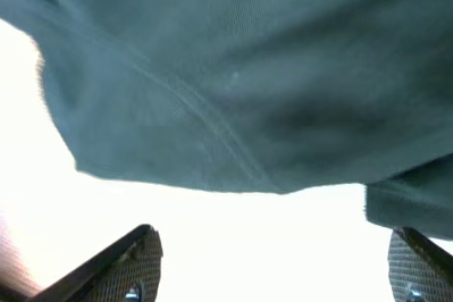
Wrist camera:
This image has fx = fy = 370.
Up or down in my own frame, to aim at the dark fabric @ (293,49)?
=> up
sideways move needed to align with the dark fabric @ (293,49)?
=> right: 0.9 centimeters
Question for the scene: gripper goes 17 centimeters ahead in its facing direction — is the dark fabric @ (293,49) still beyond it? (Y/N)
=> N
